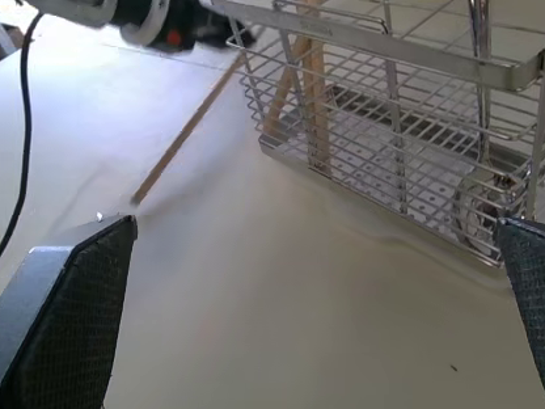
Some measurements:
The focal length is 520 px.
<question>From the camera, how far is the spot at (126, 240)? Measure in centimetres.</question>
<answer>Somewhere near 9.6 cm.</answer>
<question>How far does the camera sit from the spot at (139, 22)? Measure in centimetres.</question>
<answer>38.3 cm, roughly.</answer>
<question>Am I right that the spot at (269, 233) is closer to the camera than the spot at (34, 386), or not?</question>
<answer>no</answer>
